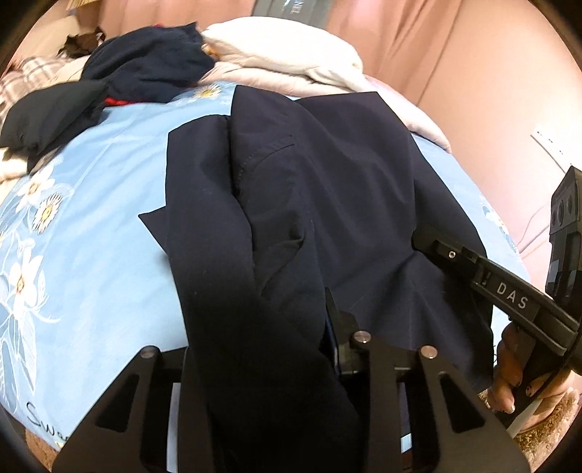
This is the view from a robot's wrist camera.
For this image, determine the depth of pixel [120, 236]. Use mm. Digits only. 194
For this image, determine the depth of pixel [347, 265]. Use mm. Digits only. 142
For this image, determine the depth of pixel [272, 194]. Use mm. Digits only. 114
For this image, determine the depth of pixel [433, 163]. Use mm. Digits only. 582
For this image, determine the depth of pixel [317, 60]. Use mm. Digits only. 525
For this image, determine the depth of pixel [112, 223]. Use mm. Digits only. 199
